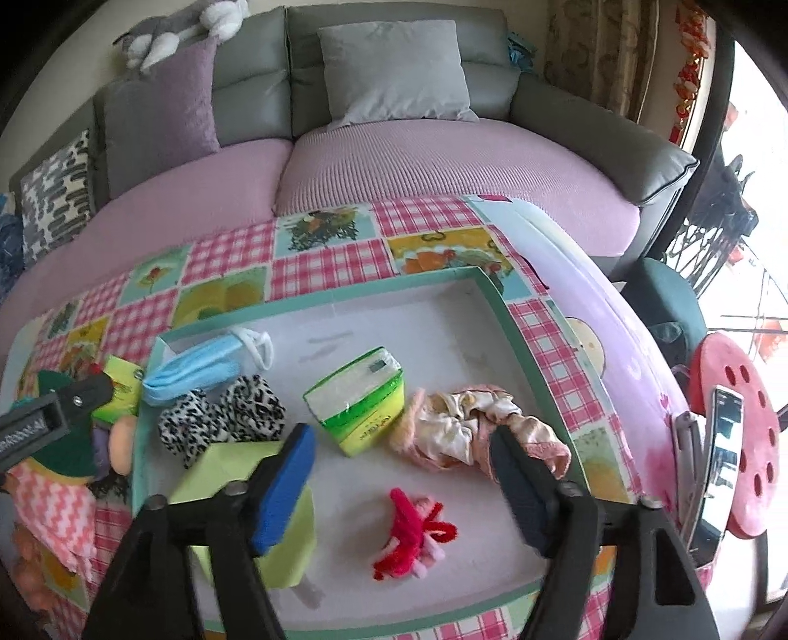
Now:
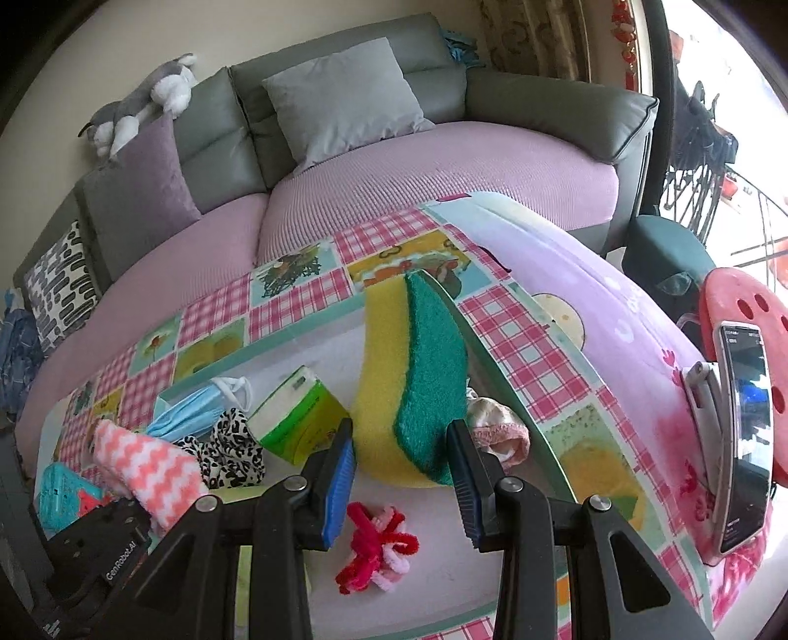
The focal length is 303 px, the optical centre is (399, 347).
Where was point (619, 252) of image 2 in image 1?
[618, 285]
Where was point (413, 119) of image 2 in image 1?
[460, 107]
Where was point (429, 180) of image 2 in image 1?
[467, 172]
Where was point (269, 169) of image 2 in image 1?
[301, 117]
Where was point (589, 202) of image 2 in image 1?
[608, 235]
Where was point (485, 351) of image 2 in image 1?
[533, 362]
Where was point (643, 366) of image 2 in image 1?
[645, 404]
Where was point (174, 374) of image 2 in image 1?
[174, 312]
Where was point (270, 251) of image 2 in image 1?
[294, 202]
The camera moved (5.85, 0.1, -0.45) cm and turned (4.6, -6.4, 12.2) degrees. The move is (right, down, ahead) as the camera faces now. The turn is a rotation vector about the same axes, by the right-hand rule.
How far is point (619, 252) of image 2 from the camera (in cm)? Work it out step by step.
Match in image 1: (618, 285)
Lens distortion: too large to triangulate
Estimated depth ≈ 72.9 cm
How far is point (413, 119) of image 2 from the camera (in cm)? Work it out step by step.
Match in image 1: (460, 107)
Lens distortion: too large to triangulate
Estimated depth ≈ 65.0 cm
